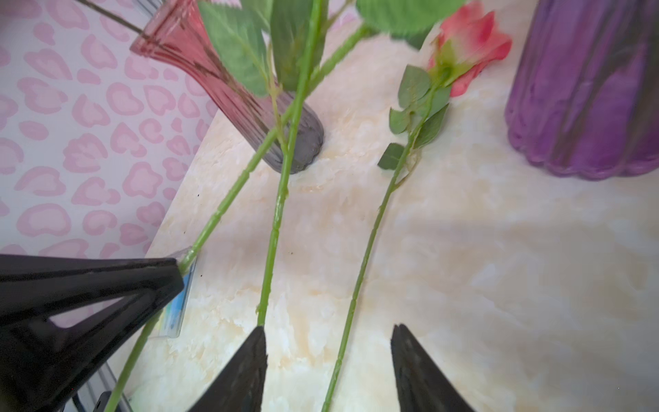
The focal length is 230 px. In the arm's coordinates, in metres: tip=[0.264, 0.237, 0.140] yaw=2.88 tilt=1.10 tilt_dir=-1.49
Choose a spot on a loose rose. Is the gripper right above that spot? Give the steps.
Loose rose: pixel (467, 46)
Where the gripper would land: (413, 344)
Offset right in the picture: about 0.112 m
Offset up in the picture: about 0.248 m
Picture right, in the arm's axes = (cos(yaw), sin(yaw)) = (cos(2.88), sin(2.88)) = (-0.966, 0.259)
Picture up, in the arm's axes = (-sin(yaw), cos(yaw)) = (-0.259, -0.966)
Move = offset right * picture right + offset up * picture up = 0.112 * (-0.966, 0.259) + 0.248 * (-0.259, -0.966) = (-0.172, -0.211) m
New position = tip + move = (0.264, 0.237) + (-0.172, -0.211) = (0.092, 0.026) m
Length of the move = sqrt((-0.172)^2 + (-0.211)^2) = 0.272 m
Lined up (within 0.02 m)? 0.272 >= 0.02, so no
